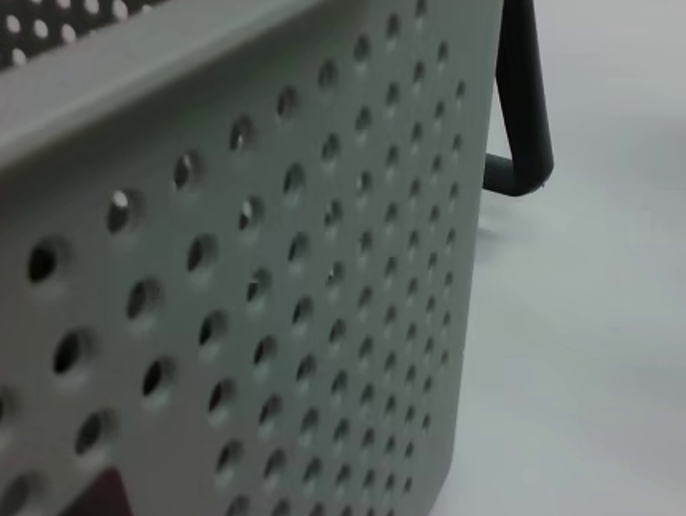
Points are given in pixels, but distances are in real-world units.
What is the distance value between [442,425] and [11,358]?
0.15m

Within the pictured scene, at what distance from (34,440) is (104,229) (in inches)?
0.81

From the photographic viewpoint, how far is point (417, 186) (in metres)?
0.17

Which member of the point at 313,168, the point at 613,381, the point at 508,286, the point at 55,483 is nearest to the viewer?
the point at 55,483

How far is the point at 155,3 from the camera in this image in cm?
27.5

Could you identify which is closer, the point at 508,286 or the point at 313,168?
the point at 313,168

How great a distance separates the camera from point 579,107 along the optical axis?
0.48m

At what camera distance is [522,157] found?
347 millimetres

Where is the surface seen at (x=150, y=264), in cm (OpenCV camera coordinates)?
(-2.0, 0.1, 10.1)

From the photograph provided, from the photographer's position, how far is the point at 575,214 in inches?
15.20

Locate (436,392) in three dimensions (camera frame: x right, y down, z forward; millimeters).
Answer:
(20, 29, 209)

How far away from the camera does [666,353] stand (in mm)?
308

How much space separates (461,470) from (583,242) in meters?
0.14

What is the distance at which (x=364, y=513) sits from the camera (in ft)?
0.59

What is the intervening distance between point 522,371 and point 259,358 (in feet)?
0.61

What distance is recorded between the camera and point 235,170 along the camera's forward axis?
11.1 cm

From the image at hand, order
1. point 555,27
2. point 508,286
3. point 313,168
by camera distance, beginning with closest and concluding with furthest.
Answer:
1. point 313,168
2. point 508,286
3. point 555,27

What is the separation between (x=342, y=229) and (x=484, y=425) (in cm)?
15.5

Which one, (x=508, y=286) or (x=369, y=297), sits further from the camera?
(x=508, y=286)

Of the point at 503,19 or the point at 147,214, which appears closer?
the point at 147,214

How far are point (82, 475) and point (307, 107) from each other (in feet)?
0.17

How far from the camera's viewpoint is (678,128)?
17.91 inches

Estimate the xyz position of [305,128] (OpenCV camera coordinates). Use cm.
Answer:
(-0.5, -1.6, 12.4)
